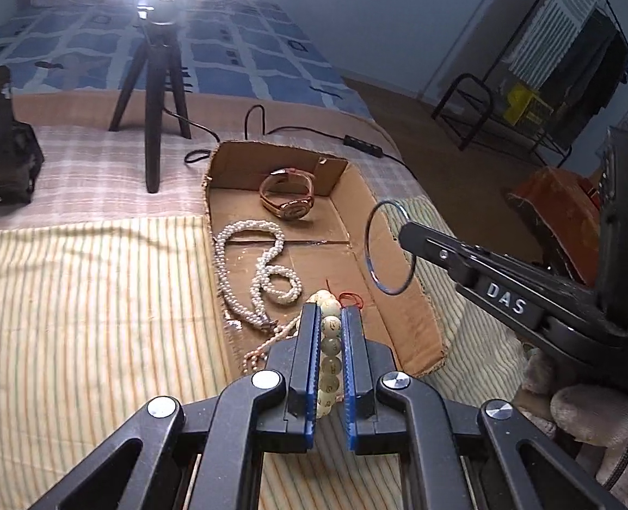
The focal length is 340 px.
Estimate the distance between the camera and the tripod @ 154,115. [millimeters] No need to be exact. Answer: 296
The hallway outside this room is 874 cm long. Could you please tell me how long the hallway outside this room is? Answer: The hallway outside this room is 874 cm long.
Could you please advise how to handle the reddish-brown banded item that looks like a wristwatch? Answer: Please hold it gently by its band and avoid pressing on or scratching its face.
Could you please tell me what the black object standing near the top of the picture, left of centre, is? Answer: It is a black tripod with a bright light at its top.
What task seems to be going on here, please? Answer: Picking up beaded jewellery with a gripper
